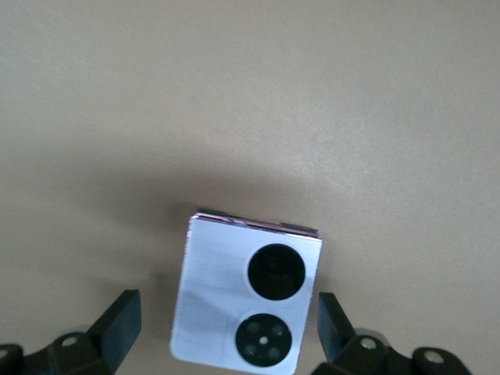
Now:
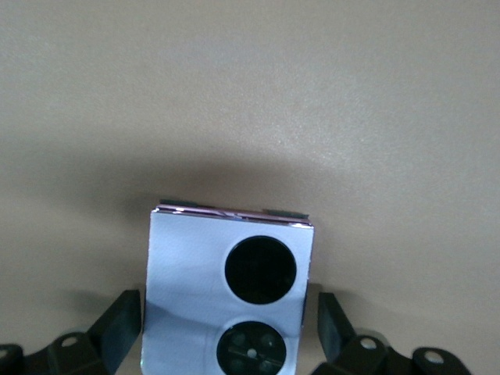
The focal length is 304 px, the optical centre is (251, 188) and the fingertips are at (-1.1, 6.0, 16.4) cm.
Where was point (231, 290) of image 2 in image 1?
[250, 287]
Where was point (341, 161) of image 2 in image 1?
[347, 187]
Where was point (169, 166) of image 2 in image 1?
[206, 181]
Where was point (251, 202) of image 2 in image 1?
[271, 215]
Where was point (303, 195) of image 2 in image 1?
[314, 213]
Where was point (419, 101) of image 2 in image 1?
[414, 144]
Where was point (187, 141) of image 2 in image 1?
[222, 162]
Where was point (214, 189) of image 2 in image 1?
[241, 202]
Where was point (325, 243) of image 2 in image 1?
[330, 254]
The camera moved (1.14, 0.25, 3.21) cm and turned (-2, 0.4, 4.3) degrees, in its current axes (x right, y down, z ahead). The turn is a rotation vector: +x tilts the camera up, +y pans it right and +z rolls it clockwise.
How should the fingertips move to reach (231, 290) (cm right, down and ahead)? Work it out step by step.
Same point in image 1: (250, 287)
Lens distortion: small
Without the rotation = (250, 287) rotated by (2, -0.4, -4.3) degrees = (255, 275)
Parallax in x = 255 − 231 = 24 px
Pixels from centre = 255 − 251 = 4 px
Depth = (focal length × move right − pixels from centre × move ahead) / parallax = (304 × 1.14 − 4 × 3.21) / 24 = (346.56 − 12.84) / 24 = 333.72 / 24 = 13.9 cm
Right of the camera = (x − centre x) × depth / focal length = (231 − 251) × 13.9 / 304 = -0.9 cm
Down from the camera = (y − centre y) × depth / focal length = (290 − 188) × 13.9 / 304 = 4.7 cm
Offset = (right, down, depth) − fingertips = (-0.9, 4.7, 13.9) − (-1.1, 6.0, 16.4) = (0.2, -1.3, -2.5) cm
Between the fingers? maybe
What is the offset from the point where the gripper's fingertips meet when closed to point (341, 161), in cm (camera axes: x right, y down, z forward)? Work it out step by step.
Same point in image 1: (347, 187)
Lens distortion: small
Without the rotation = (347, 187) rotated by (2, -0.4, -4.3) degrees = (344, 169)
Parallax in y = 169 − 161 = 8 px, too small to triangulate
Estimated depth ≈ 14.8 cm
Right of the camera = (x − centre x) × depth / focal length = (341 − 251) × 14.8 / 304 = 4.4 cm
Down from the camera = (y − centre y) × depth / focal length = (161 − 188) × 14.8 / 304 = -1.3 cm
Offset = (right, down, depth) − fingertips = (4.4, -1.3, 14.8) − (-1.1, 6.0, 16.4) = (5.5, -7.3, -1.6) cm
Between the fingers? no
